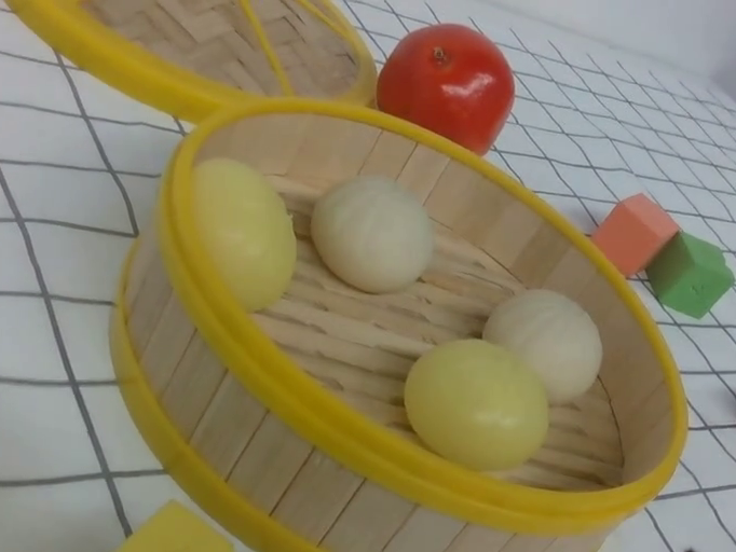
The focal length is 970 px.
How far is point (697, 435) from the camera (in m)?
0.513
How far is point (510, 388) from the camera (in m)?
0.341
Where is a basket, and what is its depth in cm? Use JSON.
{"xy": [262, 391], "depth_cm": 28.6}
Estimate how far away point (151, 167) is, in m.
0.426
